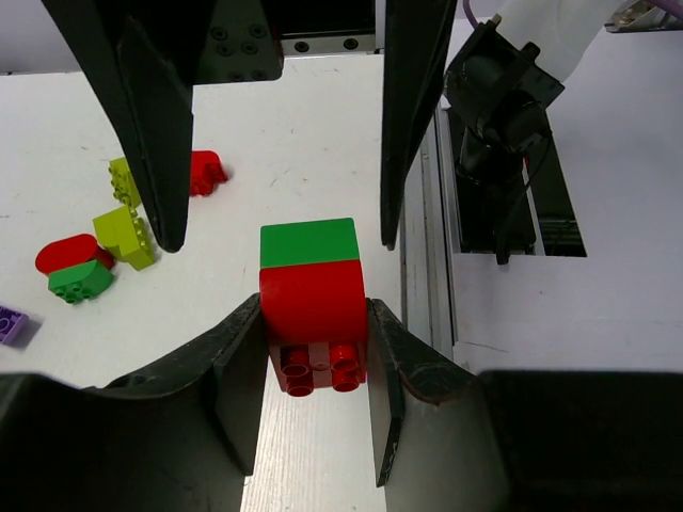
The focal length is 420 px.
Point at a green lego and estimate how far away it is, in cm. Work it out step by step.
Position in the image: (77, 283)
Edge pixels: (76, 266), (85, 299)
Size in the image = sqrt((85 - 76)**2 + (299 - 266)**2) = 34 px
Real size ~ 3.5 cm
Distance = focal length * real size / size in the image = 420 * 3.5 / 34 = 43.2 cm
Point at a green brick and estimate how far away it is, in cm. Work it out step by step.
Position in the image: (318, 240)
Edge pixels: (261, 247), (355, 238)
Size in the image = sqrt((355 - 261)**2 + (247 - 238)**2) = 94 px
Real size ~ 3.1 cm
Distance = focal length * real size / size in the image = 420 * 3.1 / 94 = 13.9 cm
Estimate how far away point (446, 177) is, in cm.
45.6
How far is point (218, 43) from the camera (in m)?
0.16
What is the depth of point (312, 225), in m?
0.14
